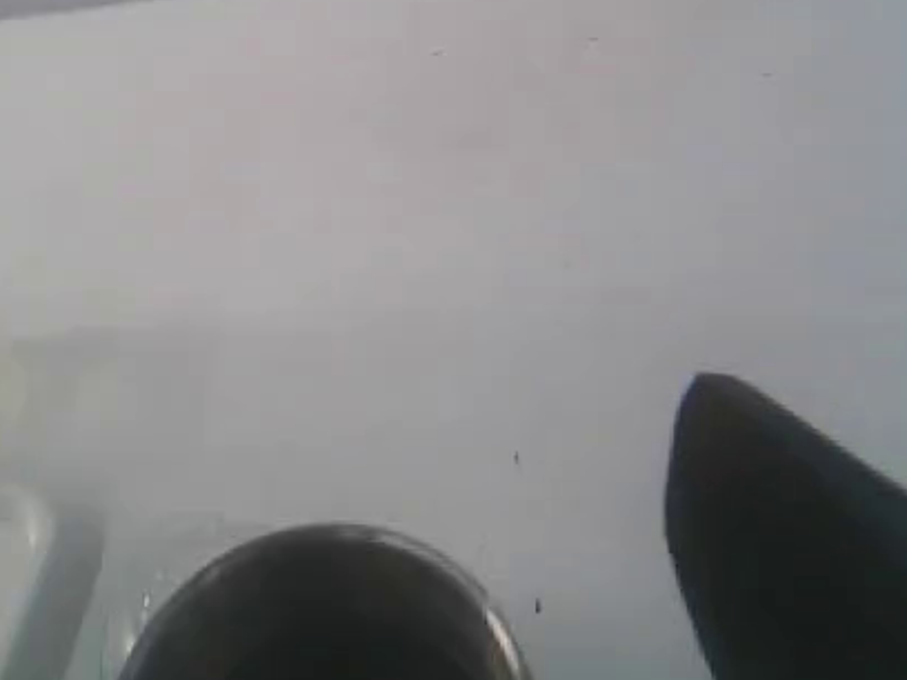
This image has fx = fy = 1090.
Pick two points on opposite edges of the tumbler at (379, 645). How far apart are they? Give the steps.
True span ~ 8.4 cm
Edges: (132, 645), (516, 645)
Span in the image = 516 - 132 = 384 px
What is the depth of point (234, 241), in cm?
54.5
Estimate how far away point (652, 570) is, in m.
0.371
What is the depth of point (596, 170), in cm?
52.8
